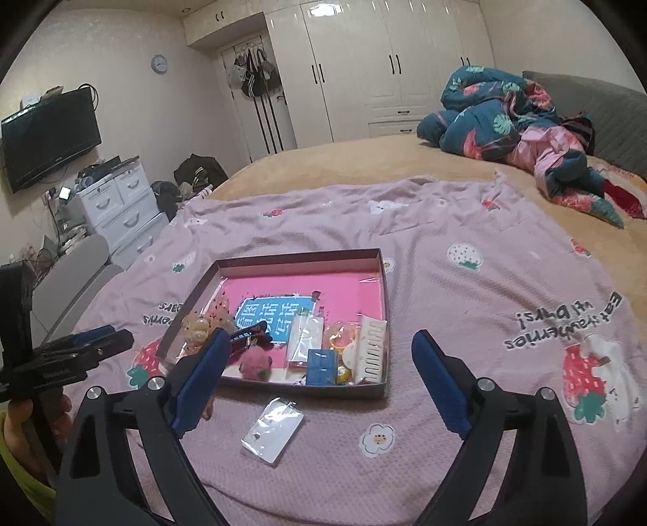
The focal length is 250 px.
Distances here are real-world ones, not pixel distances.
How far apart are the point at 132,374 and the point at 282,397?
0.262m

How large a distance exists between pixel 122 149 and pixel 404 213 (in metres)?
2.135

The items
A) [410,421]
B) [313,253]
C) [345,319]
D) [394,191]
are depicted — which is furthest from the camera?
[394,191]

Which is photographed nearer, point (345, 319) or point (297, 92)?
point (345, 319)

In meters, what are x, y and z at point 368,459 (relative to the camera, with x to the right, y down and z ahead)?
(0.044, 0.177, 0.173)

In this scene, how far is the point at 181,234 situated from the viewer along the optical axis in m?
0.671

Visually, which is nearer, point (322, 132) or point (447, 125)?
point (447, 125)

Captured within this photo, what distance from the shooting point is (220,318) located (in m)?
0.317

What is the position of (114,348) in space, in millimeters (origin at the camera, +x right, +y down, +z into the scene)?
(-184, 73, 154)

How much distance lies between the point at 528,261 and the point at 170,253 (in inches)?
31.26

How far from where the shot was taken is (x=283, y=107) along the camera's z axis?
269.4 centimetres

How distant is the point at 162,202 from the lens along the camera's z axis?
147.1 centimetres

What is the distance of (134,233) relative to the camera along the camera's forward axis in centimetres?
122.2

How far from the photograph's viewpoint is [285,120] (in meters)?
2.806

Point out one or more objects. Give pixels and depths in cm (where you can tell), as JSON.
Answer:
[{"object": "clear flat plastic packet", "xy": [273, 429]}, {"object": "cream comb clip", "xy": [370, 348], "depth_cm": 23.5}]

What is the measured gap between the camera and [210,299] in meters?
0.415

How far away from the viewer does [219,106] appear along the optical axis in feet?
8.509

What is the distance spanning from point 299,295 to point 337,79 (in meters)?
2.548
